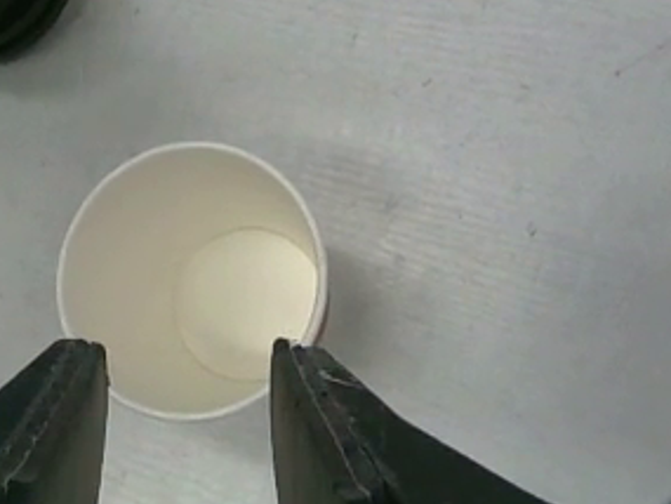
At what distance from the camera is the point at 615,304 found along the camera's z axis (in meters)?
0.35

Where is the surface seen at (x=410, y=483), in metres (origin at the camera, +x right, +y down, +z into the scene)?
(0.007, 0.021, 0.089)

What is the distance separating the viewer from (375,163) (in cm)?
37.5

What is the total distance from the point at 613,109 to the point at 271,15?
14.1 cm

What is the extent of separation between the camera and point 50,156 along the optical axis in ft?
1.31

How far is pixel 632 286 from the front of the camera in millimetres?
354

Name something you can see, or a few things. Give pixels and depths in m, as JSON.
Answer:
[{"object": "open cup", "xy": [191, 283], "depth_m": 0.379}]

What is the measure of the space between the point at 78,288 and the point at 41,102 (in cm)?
14.0

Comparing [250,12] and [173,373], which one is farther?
[250,12]

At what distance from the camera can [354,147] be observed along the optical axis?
0.38m

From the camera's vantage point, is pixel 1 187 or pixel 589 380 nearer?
pixel 589 380

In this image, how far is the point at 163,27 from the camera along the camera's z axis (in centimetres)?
39.9

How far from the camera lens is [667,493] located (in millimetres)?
342

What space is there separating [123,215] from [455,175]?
13.3 cm

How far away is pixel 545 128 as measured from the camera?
1.206 feet

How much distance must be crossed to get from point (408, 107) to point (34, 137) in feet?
0.54

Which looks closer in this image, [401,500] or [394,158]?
[401,500]

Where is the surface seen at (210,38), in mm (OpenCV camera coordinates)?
(-54, -92, 395)
